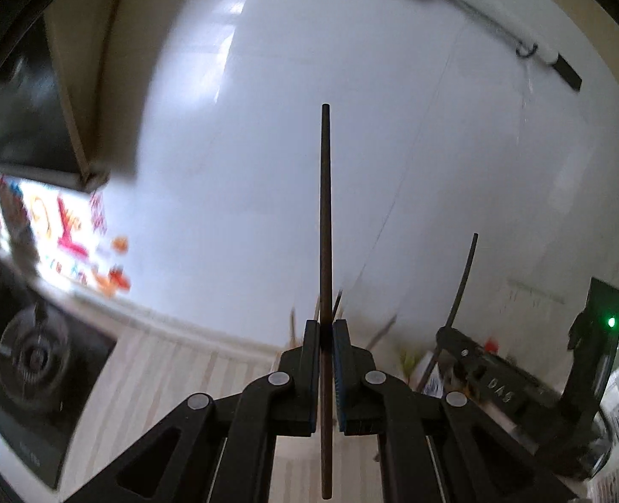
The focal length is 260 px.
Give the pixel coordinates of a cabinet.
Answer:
(78,76)

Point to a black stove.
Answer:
(36, 361)

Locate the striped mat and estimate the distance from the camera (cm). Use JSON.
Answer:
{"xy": [172, 378], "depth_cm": 41.5}

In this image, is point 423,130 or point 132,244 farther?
point 132,244

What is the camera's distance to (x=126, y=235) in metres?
0.369

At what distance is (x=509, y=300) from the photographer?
0.359 m

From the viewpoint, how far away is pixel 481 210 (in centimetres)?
28.7

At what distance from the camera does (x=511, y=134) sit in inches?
8.89

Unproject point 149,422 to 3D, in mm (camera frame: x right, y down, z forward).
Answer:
(-291, 299, 322)

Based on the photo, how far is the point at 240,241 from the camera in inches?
13.93

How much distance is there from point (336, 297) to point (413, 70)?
32.5cm

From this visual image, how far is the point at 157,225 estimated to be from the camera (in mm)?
353

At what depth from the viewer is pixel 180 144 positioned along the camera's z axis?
284mm

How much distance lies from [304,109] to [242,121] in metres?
0.072

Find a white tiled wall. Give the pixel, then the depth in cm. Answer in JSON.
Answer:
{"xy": [321, 55], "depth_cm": 21.7}

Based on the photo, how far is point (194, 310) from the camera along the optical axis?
44.4 cm

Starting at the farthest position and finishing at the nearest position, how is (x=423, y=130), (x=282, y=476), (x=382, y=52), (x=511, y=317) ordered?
(x=511, y=317)
(x=282, y=476)
(x=423, y=130)
(x=382, y=52)

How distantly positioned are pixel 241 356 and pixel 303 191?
14.18 inches

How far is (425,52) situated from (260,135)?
21.0 centimetres

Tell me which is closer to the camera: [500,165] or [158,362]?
[500,165]

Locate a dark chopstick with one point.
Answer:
(326, 225)

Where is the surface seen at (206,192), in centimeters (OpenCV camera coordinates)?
(-13.5, -7.8, 31.8)
